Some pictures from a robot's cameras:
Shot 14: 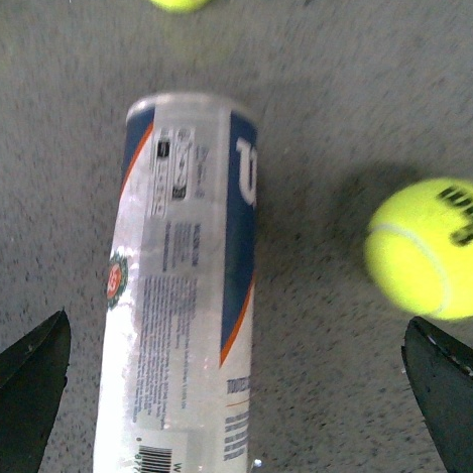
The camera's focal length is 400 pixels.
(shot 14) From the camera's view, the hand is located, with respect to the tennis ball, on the left.
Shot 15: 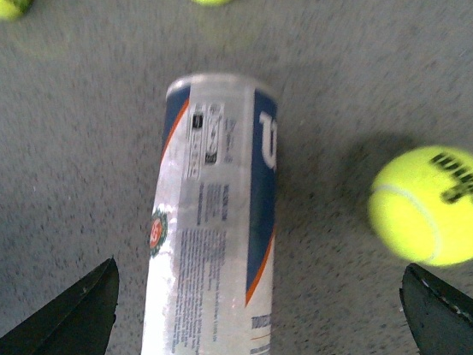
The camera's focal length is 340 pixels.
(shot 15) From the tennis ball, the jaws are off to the left as seen in the photo.
